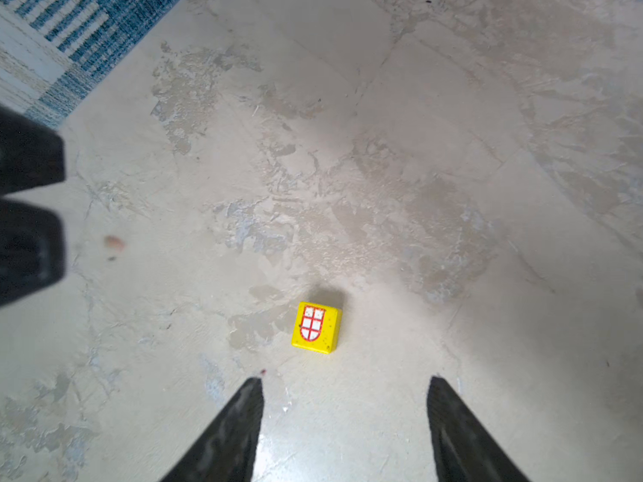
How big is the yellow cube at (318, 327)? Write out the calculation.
Real size ≈ 3.0 cm
Opposite edges: (295, 323), (338, 332)
Size in the image = sqrt((338 - 295)^2 + (332 - 323)^2) = 44 px
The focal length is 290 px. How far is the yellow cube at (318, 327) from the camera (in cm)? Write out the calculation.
Depth = focal length * real size / size in the image = 290 * 3.0 / 44 = 19.8 cm
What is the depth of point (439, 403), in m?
0.084
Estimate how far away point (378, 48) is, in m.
0.276
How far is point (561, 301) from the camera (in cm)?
19.7
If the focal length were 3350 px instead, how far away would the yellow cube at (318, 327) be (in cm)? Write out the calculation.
Depth = focal length * real size / size in the image = 3350 * 3.0 / 44 = 228.4 cm
